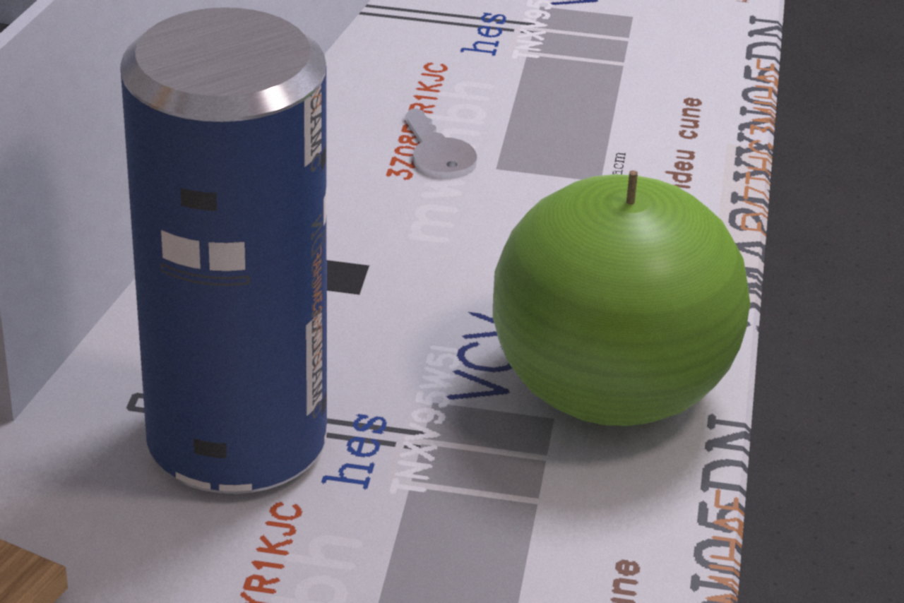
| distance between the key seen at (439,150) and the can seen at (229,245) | 0.212 m |
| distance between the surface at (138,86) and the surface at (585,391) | 0.159 m |
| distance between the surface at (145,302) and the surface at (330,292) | 0.120 m |
